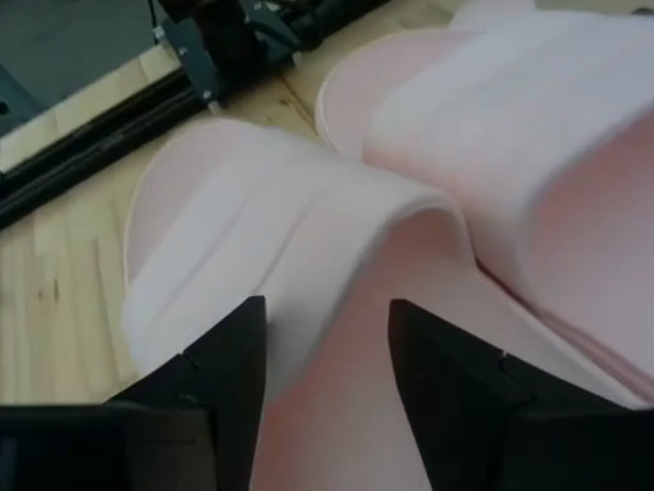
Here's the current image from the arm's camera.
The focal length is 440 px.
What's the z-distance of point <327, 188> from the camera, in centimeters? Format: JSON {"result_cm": 11.4}
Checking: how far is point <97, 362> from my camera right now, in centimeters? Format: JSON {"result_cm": 33.6}
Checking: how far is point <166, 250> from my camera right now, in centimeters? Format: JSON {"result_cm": 14.9}
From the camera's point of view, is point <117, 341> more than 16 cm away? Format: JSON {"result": true}
